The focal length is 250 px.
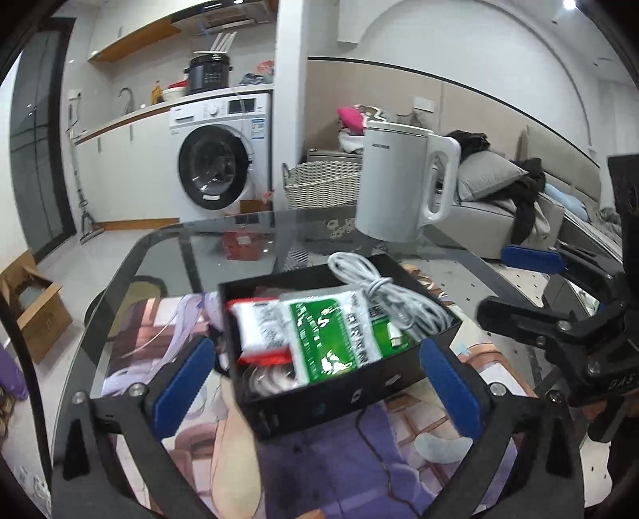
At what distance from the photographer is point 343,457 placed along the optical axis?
14.3cm

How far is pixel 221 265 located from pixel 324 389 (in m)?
0.29

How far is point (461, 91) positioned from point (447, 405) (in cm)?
220.5

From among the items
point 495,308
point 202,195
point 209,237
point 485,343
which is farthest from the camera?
point 202,195

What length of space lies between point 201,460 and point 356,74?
2.00m

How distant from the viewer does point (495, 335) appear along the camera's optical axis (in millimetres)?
247

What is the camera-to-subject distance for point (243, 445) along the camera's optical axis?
146mm

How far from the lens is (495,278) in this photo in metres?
0.37

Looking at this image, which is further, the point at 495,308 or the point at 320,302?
the point at 320,302

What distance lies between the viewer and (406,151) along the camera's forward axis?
0.37 meters

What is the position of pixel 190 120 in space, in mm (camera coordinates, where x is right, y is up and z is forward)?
(-708, 802, 1045)

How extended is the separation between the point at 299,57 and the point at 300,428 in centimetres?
146.3

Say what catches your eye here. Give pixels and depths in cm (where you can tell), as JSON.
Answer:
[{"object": "red-and-white sachet", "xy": [260, 331], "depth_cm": 16.8}, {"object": "white electric kettle", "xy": [403, 184], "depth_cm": 40.3}, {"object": "coiled white cable", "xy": [383, 296]}, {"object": "green sachet", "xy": [332, 339], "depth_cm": 17.4}, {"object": "black open box", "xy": [360, 393], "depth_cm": 15.9}, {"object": "wicker basket", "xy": [324, 184], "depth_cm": 102.3}]

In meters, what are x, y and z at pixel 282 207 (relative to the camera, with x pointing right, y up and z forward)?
(-0.200, 0.325, 1.345)

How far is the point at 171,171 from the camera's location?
1.28 metres

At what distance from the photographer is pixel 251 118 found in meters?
1.07

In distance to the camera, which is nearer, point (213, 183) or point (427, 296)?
point (427, 296)

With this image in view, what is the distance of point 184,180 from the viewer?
1.20 metres
